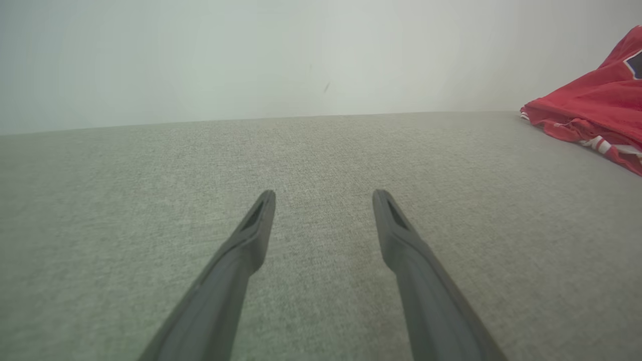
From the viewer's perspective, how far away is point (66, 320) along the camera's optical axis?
0.080 metres

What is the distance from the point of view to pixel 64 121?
337mm

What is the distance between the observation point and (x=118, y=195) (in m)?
0.134

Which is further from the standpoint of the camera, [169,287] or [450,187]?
[450,187]

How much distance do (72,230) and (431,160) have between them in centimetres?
23.5

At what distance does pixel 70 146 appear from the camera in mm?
184

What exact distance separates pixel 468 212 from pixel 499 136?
184mm

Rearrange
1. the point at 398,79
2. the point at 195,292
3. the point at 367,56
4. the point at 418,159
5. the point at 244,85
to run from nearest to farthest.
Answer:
the point at 195,292, the point at 418,159, the point at 244,85, the point at 367,56, the point at 398,79

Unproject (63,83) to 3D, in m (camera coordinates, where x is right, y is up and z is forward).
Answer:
(-0.366, 0.154, 0.314)

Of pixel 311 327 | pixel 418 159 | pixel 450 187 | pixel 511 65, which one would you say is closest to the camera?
pixel 311 327

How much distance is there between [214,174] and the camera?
0.519ft

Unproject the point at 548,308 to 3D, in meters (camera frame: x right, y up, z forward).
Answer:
(0.099, -0.051, 0.102)

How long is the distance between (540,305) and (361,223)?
8.7 cm

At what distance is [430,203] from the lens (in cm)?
15.3

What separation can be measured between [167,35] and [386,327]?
0.441 m

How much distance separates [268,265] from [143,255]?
0.056 meters

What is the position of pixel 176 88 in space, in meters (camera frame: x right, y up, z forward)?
(-0.230, 0.163, 0.370)

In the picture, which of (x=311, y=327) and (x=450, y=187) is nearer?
(x=311, y=327)

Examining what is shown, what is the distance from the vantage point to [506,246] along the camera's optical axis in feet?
0.421

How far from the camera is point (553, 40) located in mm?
591

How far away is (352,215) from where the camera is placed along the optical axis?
0.135 m

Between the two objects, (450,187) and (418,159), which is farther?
(418,159)

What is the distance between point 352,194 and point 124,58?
1.307 feet
